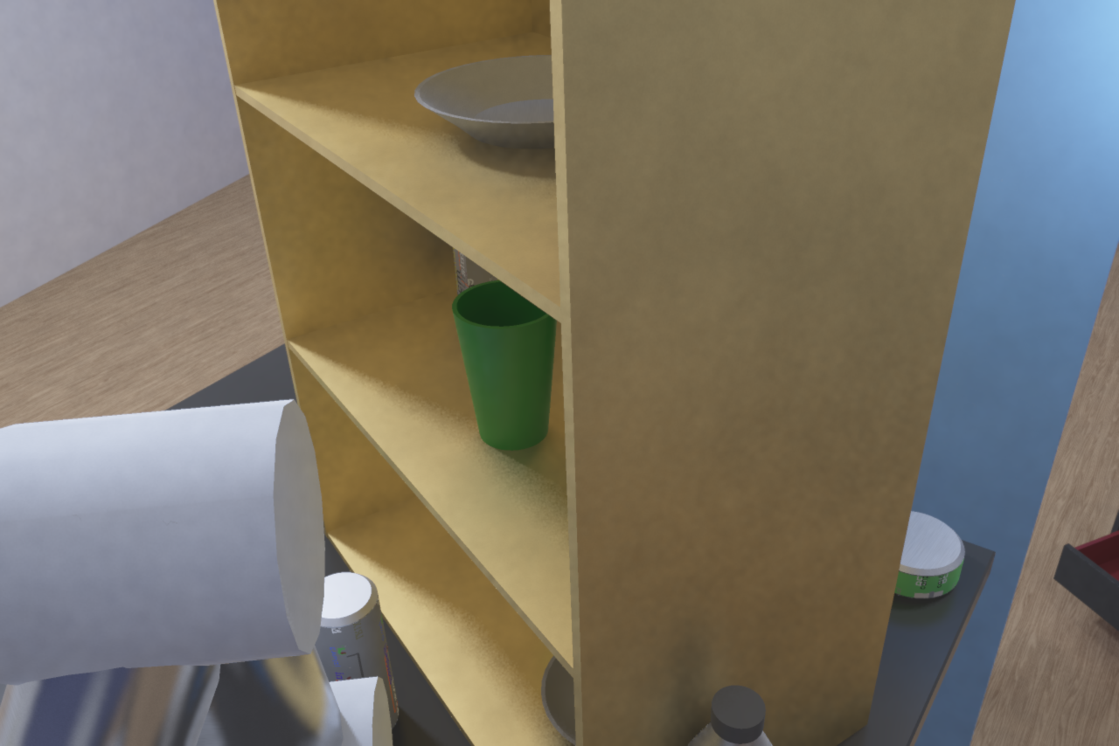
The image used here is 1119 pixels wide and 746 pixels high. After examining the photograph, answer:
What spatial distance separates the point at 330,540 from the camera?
3.055ft

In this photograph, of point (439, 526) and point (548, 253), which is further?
point (439, 526)

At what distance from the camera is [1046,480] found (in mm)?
1096

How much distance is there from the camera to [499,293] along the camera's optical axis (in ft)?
2.20

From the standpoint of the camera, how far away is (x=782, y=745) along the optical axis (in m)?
0.67

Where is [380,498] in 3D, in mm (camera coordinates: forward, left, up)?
(951, 176, -123)

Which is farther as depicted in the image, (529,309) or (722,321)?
(529,309)

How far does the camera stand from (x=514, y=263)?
43.3cm

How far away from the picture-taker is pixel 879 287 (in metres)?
0.50

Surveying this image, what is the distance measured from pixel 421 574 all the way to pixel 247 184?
3709 millimetres

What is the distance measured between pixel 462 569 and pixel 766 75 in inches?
23.61

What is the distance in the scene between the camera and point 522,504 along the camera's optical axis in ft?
2.05

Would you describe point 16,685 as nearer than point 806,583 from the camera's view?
Yes

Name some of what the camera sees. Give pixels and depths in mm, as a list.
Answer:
- cup (506, 363): 628 mm

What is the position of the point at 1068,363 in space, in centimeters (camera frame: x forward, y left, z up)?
(102.2, -53.7, 1.0)

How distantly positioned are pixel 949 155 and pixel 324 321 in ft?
1.74

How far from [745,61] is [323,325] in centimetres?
53.5

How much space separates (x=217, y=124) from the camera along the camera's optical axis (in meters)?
4.11
